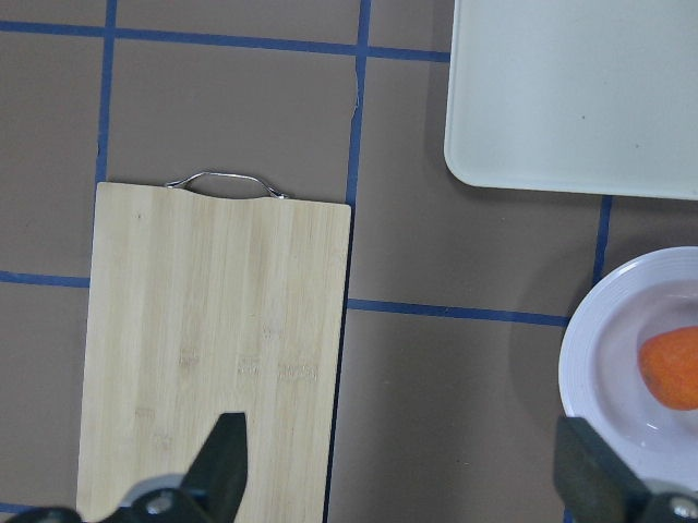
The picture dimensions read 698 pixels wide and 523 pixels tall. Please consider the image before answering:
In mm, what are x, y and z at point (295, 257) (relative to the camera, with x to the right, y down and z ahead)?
(-53, -6, 472)

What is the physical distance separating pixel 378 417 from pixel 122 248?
0.291 metres

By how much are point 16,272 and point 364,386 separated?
1.166ft

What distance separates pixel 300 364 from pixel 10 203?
0.321 meters

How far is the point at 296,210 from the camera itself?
1.544 ft

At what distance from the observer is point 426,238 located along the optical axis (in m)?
0.479

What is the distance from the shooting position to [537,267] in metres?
0.479

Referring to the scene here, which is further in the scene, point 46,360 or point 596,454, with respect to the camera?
point 46,360

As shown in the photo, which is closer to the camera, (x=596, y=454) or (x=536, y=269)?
(x=596, y=454)

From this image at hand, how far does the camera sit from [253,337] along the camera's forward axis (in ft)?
1.558

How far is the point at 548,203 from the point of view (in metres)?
0.475

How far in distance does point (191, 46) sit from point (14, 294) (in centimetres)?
29.5

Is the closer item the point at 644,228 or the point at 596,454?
the point at 596,454

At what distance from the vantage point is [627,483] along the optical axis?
11.1 centimetres

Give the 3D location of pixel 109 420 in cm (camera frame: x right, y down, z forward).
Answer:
(-23.1, 14.9, 48.2)

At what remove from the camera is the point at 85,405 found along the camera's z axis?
0.483 meters

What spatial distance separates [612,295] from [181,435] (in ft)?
1.366

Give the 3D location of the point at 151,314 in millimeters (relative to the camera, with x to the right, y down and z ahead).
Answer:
(-189, 48, 475)

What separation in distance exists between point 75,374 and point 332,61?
39.1 centimetres

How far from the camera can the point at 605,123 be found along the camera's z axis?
468 millimetres

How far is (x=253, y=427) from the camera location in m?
0.479
